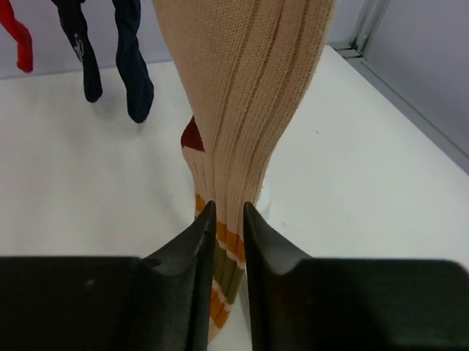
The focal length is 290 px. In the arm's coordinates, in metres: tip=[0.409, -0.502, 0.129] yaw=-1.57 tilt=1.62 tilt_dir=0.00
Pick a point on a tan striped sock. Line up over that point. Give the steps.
Tan striped sock: pixel (249, 96)
Where the gripper would land: (228, 212)
Error right in the picture: about 0.002 m
Error up in the picture: about 0.006 m
Picture right, in the arm's axes = (cos(yaw), sin(yaw)) = (cos(-1.57), sin(-1.57)) = (0.001, -1.000)
Picture up, in the arm's axes = (-sin(yaw), cos(yaw)) = (1.000, 0.001)
Move = error right * picture right + error up * picture up = 0.002 * (0.001, -1.000) + 0.006 * (1.000, 0.001) = (0.006, -0.002) m
Goal = tip + move = (0.409, -0.502) + (0.006, -0.002) = (0.415, -0.504) m
Distance to move = sqrt(0.006^2 + (-0.002)^2) = 0.006 m
Lined up before the move (within 0.02 m)? 0.006 < 0.02, so yes
